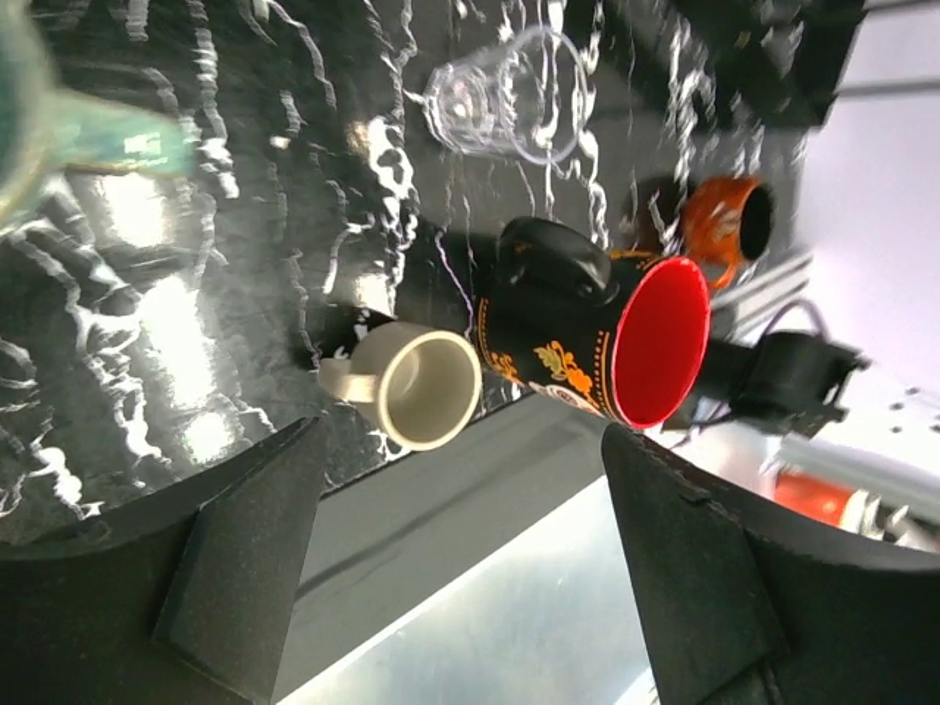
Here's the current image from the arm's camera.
What's the physical length of the red-inside dark mug at x=598, y=331?
A: 6.5 centimeters B: 14.7 centimeters C: 9.8 centimeters
Answer: B
which is nearer, the red-inside dark mug at x=598, y=331 or the orange mug at x=729, y=212
A: the orange mug B: the red-inside dark mug
Answer: B
How far should the jaws open to grab the red-inside dark mug at x=598, y=331?
A: 39.7 centimeters B: 19.2 centimeters C: 9.3 centimeters D: 81.9 centimeters
Answer: C
How far away from the viewer does the beige mug at x=413, y=378 sit?
A: 60.9 centimeters B: 35.7 centimeters
Answer: B
